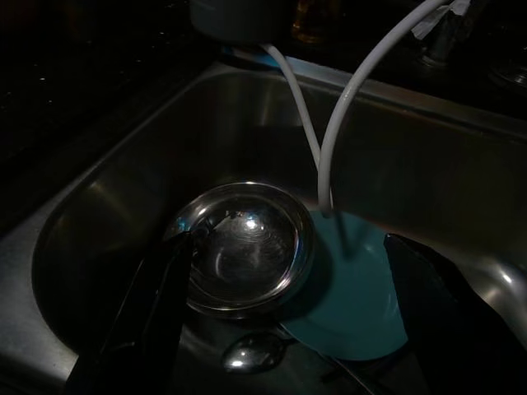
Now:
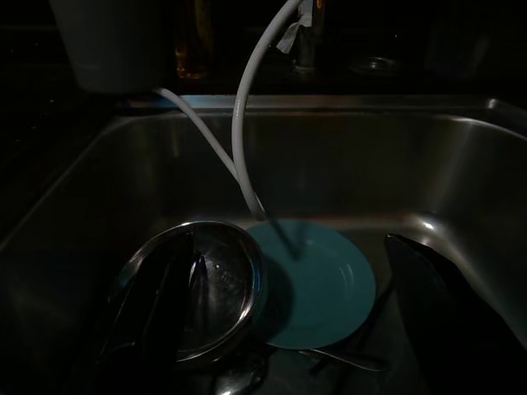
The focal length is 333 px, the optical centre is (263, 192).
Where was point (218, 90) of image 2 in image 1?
[328, 61]
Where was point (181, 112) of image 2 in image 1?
[282, 75]
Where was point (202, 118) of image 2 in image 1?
[302, 87]
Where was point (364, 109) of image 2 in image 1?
[485, 131]
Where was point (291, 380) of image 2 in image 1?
[301, 376]
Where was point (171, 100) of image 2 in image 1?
[276, 60]
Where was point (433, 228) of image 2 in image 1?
[510, 282]
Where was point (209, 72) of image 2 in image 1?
[325, 38]
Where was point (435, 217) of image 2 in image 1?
[517, 271]
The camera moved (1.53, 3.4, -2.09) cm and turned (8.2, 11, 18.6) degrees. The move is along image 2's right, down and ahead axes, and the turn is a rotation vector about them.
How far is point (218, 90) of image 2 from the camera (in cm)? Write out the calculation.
In image 1: (328, 61)
Lens distortion: small
Corrected for the turn = (328, 61) rotated by (-8.2, -11, -18.6) degrees = (228, 111)
Disparity in y = 111 − 90 = 21 px
Pixels from centre = 111 − 192 = -81 px
Depth = (focal length × move down − pixels from centre × move ahead) ÷ disparity = (333 × 3.4 − (-81) × (-2.09)) ÷ 21 = (1132.2 − 169.29) ÷ 21 = 962.91 ÷ 21 = 45.9 cm
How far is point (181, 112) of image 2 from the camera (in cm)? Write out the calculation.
In image 1: (282, 75)
Lens distortion: small
Corrected for the turn = (282, 75) rotated by (-8.2, -11, -18.6) degrees = (189, 134)
Disparity in y = 134 − 112 = 22 px
Pixels from centre = 134 − 192 = -58 px
Depth = (focal length × move down − pixels from centre × move ahead) ÷ disparity = (333 × 3.4 − (-58) × (-2.09)) ÷ 22 = (1132.2 − 121.22) ÷ 22 = 1010.98 ÷ 22 = 46.0 cm
